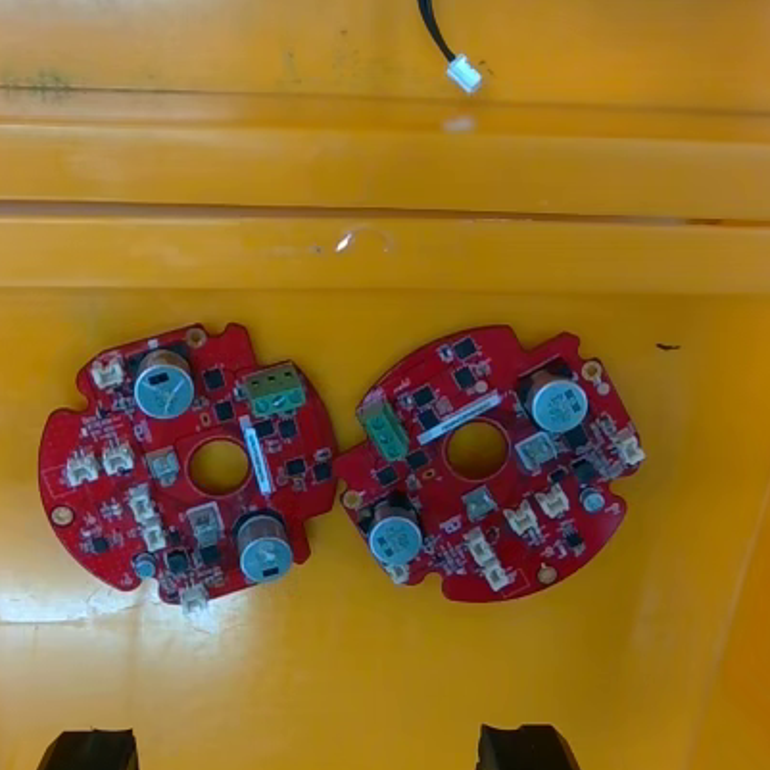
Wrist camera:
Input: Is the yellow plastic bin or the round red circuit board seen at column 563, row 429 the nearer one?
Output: The yellow plastic bin
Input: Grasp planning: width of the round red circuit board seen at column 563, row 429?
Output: Roughly 0.090 m
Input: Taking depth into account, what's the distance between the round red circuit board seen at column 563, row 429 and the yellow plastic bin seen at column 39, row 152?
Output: Roughly 0.155 m
